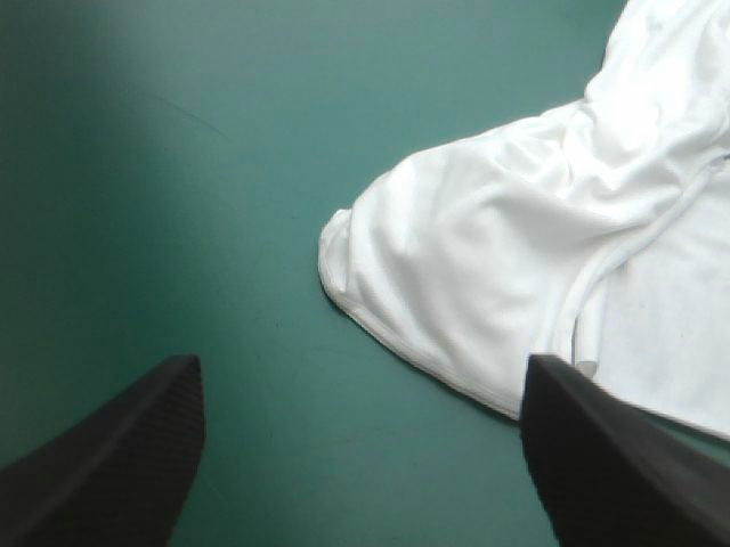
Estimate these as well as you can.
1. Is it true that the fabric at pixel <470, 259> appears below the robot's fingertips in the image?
No.
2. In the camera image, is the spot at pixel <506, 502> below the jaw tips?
Yes.
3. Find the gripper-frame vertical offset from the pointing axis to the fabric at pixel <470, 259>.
3.3 cm down.
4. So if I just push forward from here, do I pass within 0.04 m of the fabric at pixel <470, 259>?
no
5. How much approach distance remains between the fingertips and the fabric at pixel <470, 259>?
15.5 cm forward.
